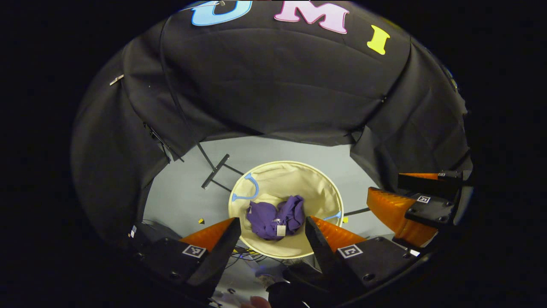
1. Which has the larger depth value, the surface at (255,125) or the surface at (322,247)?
The surface at (255,125)
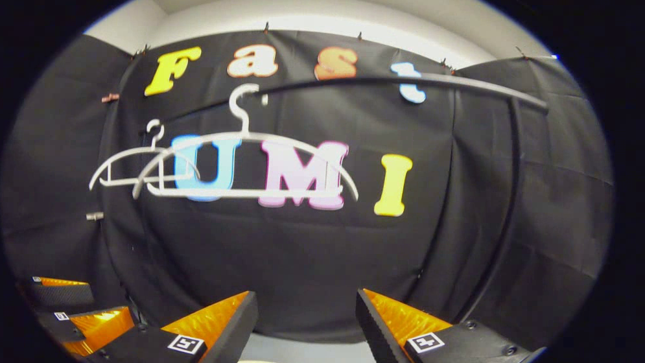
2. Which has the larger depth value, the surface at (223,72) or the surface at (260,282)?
The surface at (260,282)
